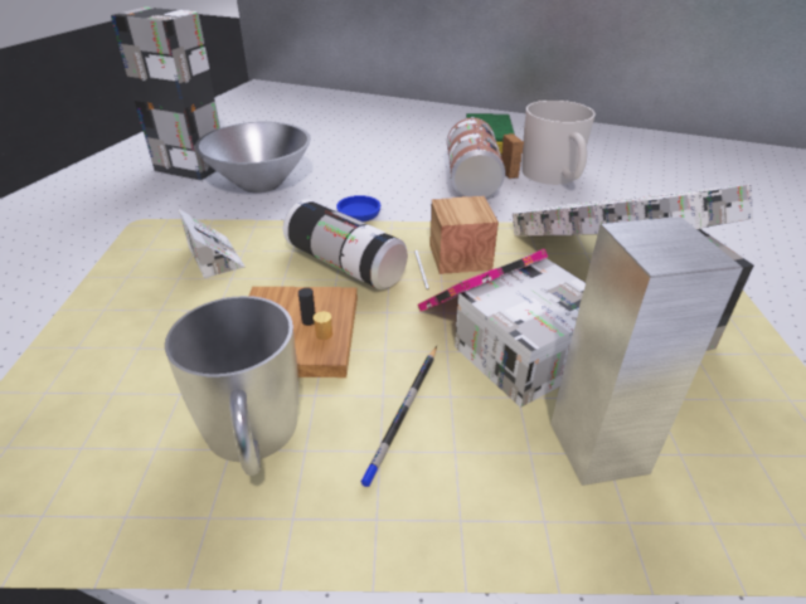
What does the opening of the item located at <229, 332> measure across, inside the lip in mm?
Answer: 76 millimeters
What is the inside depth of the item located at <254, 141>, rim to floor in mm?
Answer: 57 millimeters
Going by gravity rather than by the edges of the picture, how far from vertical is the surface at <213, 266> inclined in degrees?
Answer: 0 deg
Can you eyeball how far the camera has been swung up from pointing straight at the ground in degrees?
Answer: 53 deg
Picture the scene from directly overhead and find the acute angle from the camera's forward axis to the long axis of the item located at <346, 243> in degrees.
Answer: 50 deg
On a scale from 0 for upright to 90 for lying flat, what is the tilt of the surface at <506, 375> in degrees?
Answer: 0 deg
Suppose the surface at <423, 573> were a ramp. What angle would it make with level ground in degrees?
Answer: 0 deg
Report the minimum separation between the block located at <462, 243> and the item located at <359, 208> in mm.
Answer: 84 millimeters
